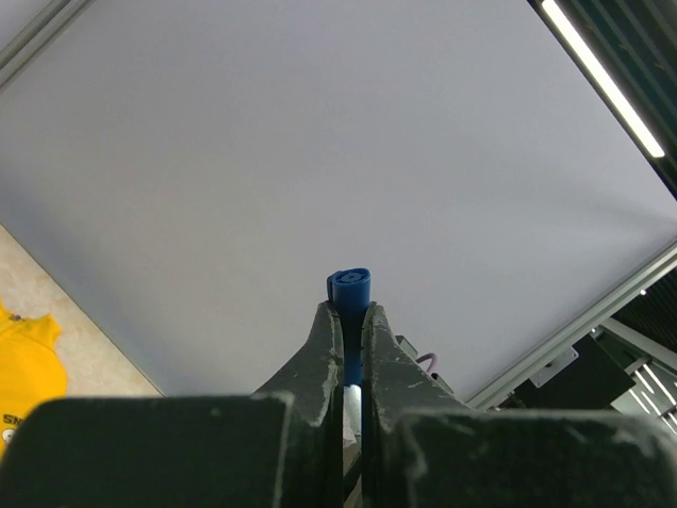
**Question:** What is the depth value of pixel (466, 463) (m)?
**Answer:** Approximately 0.03 metres

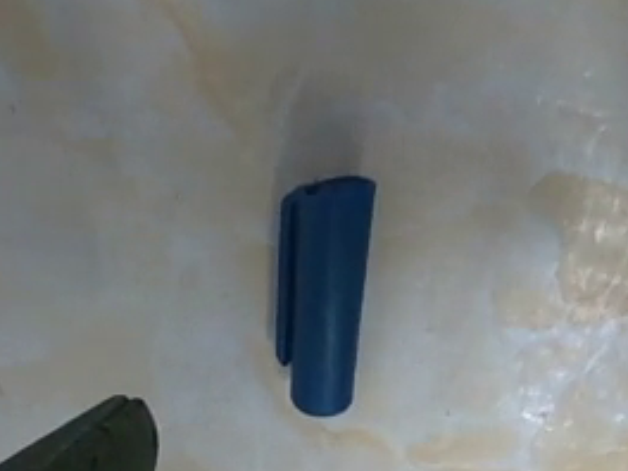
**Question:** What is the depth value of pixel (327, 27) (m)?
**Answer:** Approximately 0.16 metres

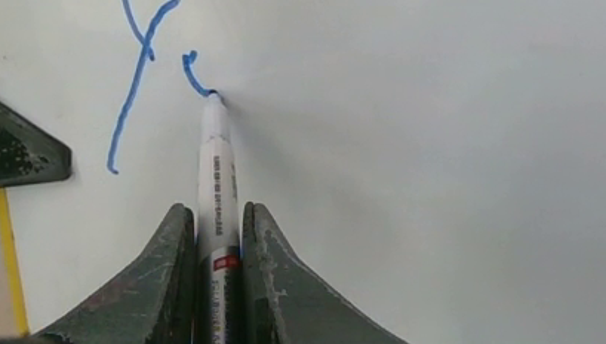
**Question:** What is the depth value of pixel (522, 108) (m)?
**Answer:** Approximately 0.18 metres

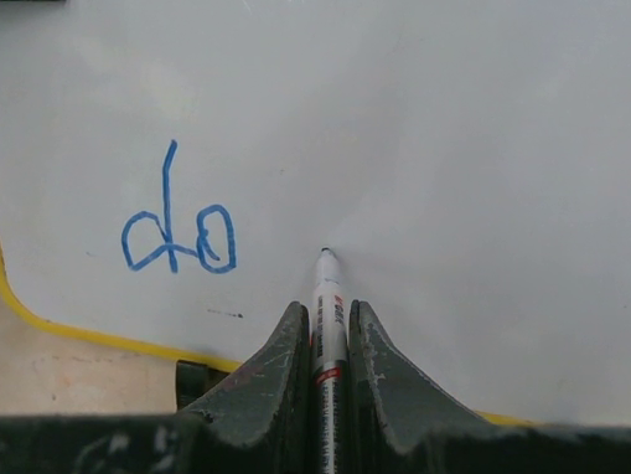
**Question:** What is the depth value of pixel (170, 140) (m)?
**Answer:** Approximately 0.20 metres

